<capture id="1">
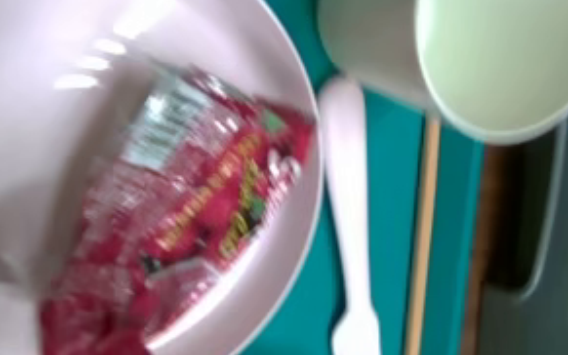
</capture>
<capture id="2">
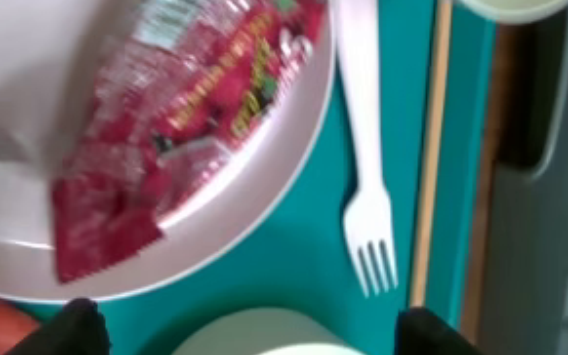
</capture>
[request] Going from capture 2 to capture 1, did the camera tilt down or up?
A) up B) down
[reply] A
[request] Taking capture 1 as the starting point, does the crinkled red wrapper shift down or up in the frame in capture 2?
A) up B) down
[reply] A
